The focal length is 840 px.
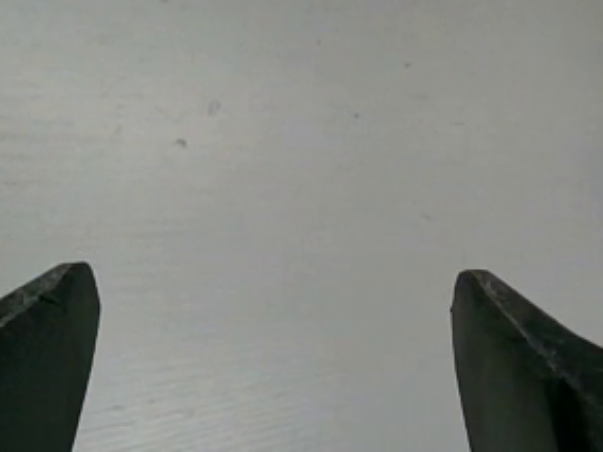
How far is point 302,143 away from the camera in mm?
342

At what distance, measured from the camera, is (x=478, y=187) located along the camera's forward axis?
39.0 centimetres

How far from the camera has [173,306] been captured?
0.311 meters

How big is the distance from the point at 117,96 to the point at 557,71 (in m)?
0.231

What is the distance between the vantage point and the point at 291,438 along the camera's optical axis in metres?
0.335

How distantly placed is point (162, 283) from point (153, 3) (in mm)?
105

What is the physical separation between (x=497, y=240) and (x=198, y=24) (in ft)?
0.572

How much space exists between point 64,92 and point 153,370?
10.5cm

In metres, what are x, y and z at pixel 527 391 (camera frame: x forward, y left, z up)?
(0.100, -0.027, -0.020)

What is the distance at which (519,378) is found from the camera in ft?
0.340

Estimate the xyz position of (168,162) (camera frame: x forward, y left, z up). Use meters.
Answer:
(0.312, 0.050, 0.024)

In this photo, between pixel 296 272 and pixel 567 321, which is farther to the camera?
pixel 567 321

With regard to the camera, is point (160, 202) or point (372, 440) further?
point (372, 440)

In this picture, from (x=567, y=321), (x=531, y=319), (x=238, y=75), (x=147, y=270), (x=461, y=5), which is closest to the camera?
(x=531, y=319)

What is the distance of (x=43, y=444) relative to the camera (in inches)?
4.85

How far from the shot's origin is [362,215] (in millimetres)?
356

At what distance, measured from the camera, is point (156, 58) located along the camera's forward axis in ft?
1.018

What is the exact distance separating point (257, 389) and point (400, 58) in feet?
0.513

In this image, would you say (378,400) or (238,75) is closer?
(238,75)

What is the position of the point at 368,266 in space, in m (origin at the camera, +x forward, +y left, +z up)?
(0.357, -0.029, -0.017)

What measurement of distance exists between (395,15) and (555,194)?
0.407 feet

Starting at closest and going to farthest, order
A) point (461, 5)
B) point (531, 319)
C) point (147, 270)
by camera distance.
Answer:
point (531, 319) < point (147, 270) < point (461, 5)

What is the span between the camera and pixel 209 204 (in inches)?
12.58
